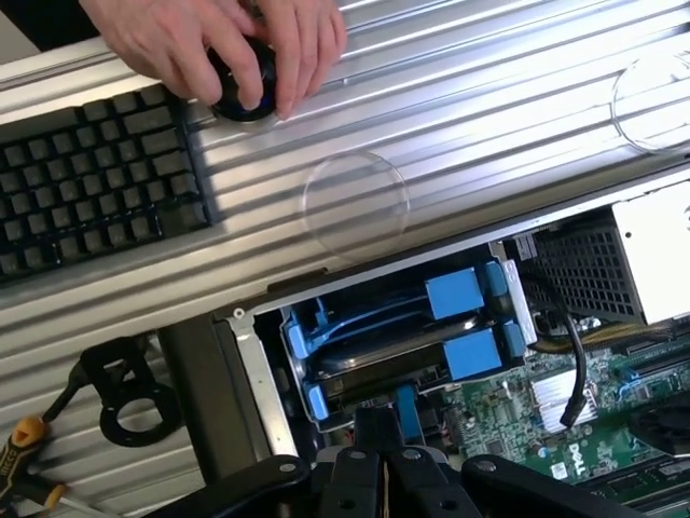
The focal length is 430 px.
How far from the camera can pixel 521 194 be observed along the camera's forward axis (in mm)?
381

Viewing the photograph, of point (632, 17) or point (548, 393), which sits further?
point (632, 17)

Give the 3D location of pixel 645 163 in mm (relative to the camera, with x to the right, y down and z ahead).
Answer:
(276, -92, 384)

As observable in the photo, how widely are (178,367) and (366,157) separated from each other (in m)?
0.25

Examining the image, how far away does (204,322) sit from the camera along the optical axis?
19.7 cm

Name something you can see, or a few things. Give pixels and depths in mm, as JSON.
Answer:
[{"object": "screwdriver", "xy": [27, 438], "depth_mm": 352}, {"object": "keyboard", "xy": [96, 183], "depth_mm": 333}, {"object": "disk", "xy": [395, 364], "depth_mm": 219}]

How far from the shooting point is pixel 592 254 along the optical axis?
0.766ft

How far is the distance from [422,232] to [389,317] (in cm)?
15.6

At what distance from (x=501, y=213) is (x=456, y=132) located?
0.274ft

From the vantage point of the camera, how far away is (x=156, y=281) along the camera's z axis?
0.37 meters

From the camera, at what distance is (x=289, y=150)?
37.5cm

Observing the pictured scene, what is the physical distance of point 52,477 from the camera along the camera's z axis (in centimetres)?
37.0

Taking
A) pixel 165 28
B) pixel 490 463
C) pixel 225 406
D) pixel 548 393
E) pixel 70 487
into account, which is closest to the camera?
pixel 490 463

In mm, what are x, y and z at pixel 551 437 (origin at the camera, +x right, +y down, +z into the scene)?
(175, 146, 354)

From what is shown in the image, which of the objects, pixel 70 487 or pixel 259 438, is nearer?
pixel 259 438

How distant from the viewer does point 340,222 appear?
1.231ft

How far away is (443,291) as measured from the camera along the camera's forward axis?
0.702ft

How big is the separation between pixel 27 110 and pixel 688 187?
1.571 feet
